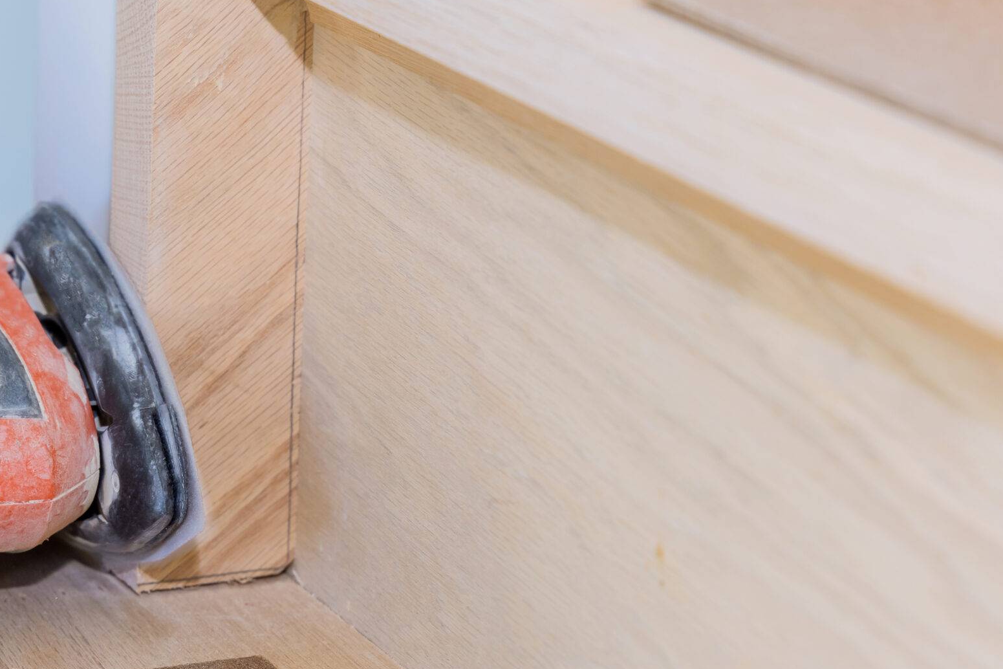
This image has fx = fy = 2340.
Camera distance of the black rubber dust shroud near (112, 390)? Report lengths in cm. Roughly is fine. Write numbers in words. sixty-four centimetres
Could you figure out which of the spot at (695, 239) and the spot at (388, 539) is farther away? the spot at (388, 539)
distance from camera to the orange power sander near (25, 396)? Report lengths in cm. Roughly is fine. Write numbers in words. sixty-three centimetres
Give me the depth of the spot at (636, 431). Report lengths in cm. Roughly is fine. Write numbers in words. fifty-five centimetres
